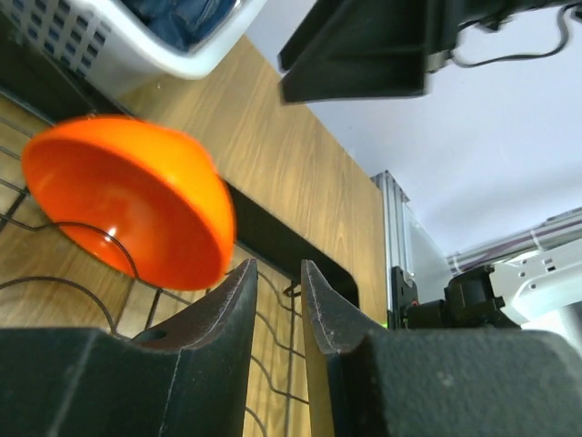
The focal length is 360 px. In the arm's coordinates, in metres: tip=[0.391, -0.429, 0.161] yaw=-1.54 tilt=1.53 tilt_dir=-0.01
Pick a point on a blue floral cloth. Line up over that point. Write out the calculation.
Blue floral cloth: pixel (180, 23)
Where the gripper would land: (129, 341)
Error right in the image ~ -0.064 m, ignoring height (the point only appears right of the landing spot because of the viewpoint)
Error up in the image ~ 0.178 m
Image right, in the arm's axes = (cos(yaw), sin(yaw)) = (cos(-1.54), sin(-1.54)) = (0.031, -1.000)
Image up, in the arm's axes = (-sin(yaw), cos(yaw)) = (1.000, 0.031)
Move = error right * image right + error up * image up = -0.064 * (0.031, -1.000) + 0.178 * (1.000, 0.031) = (0.176, 0.070) m
New position = tip + move = (0.391, -0.429) + (0.176, 0.070) = (0.567, -0.359) m
Distance to move = sqrt(0.176**2 + 0.070**2) = 0.189 m
Lined up already (within 0.02 m)? 0.189 >= 0.02, so no
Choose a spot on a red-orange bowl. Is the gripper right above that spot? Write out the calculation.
Red-orange bowl: pixel (134, 179)
Where the gripper would land: (129, 341)
Error right in the image ~ -0.047 m
Error up in the image ~ 0.065 m
Image right, in the arm's axes = (cos(yaw), sin(yaw)) = (cos(-1.54), sin(-1.54)) = (0.031, -1.000)
Image up, in the arm's axes = (-sin(yaw), cos(yaw)) = (1.000, 0.031)
Move = error right * image right + error up * image up = -0.047 * (0.031, -1.000) + 0.065 * (1.000, 0.031) = (0.064, 0.049) m
New position = tip + move = (0.391, -0.429) + (0.064, 0.049) = (0.455, -0.380) m
Distance to move = sqrt(0.064**2 + 0.049**2) = 0.081 m
Lined up (within 0.02 m)? 0.081 >= 0.02, so no
